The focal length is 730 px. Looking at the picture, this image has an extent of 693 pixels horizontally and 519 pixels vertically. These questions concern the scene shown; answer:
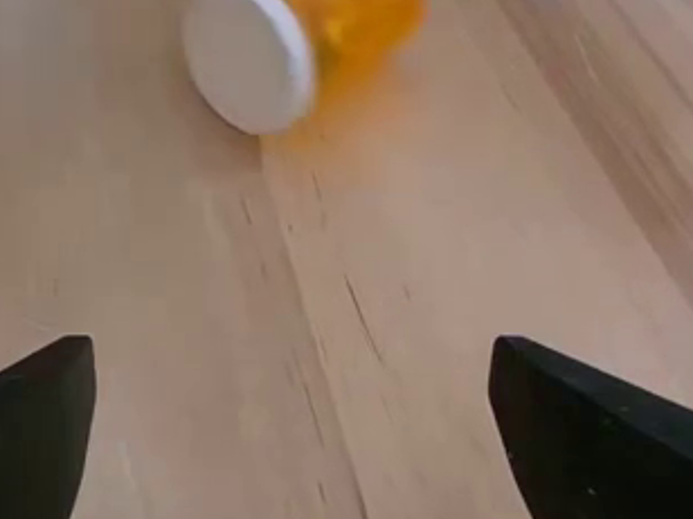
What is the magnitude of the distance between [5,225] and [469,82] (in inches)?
6.40

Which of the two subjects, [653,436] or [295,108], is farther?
[295,108]

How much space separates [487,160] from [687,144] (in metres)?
0.076

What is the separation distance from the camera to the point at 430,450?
179mm

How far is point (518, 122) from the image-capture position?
0.834ft

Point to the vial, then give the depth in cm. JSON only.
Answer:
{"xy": [307, 28], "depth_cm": 20.3}

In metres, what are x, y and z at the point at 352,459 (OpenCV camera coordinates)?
(0.000, 0.046, 0.172)

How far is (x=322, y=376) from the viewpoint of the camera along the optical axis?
0.183 meters

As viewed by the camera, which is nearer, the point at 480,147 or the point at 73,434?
the point at 73,434

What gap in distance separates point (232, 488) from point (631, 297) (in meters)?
0.127

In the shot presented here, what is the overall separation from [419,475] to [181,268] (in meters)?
0.078

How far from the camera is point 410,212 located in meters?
0.220

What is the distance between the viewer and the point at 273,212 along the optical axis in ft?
0.682

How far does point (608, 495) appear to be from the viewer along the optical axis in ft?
0.279

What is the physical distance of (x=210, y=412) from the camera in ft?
0.558

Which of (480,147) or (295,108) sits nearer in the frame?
(295,108)

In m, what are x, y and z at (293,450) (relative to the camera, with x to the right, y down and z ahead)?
(-0.013, 0.044, 0.170)

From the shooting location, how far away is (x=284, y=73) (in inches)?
7.95
